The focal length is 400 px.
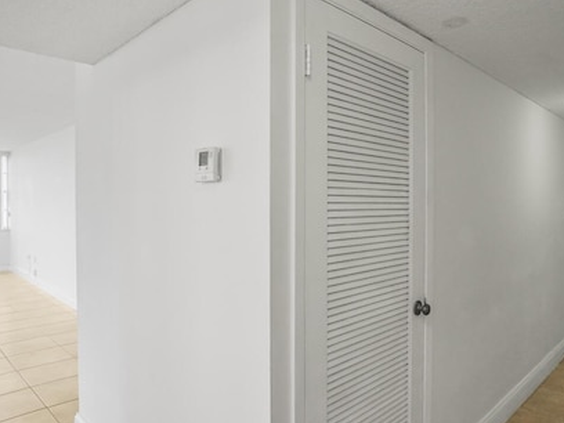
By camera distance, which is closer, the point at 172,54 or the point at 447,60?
the point at 172,54

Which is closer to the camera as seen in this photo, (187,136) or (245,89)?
(245,89)

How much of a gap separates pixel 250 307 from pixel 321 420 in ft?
1.65

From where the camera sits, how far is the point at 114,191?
211 centimetres

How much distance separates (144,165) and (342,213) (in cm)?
97

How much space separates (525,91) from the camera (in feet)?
9.01

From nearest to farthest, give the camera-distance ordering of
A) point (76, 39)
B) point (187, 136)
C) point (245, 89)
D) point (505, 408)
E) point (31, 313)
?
point (245, 89) → point (187, 136) → point (76, 39) → point (505, 408) → point (31, 313)

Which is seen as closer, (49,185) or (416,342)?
(416,342)

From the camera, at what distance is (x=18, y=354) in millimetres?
3943

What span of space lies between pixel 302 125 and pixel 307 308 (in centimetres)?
62

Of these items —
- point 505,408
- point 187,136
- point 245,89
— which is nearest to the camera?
point 245,89

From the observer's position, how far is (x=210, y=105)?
1.49 meters

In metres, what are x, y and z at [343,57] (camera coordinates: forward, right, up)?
(1.48, 0.24, 0.58)

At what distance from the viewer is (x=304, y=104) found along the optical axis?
134cm

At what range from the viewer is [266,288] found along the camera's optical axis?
126cm

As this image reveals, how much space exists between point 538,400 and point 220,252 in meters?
2.87

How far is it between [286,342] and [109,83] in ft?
5.53

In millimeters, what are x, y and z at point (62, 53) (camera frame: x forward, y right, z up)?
(2204, -1157, 842)

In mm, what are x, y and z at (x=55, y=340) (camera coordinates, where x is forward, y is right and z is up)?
(4304, -2344, -1353)

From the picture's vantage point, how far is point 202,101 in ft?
5.01

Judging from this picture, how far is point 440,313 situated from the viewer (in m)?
2.01

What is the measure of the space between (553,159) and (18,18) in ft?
12.8

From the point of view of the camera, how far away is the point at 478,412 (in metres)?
2.33
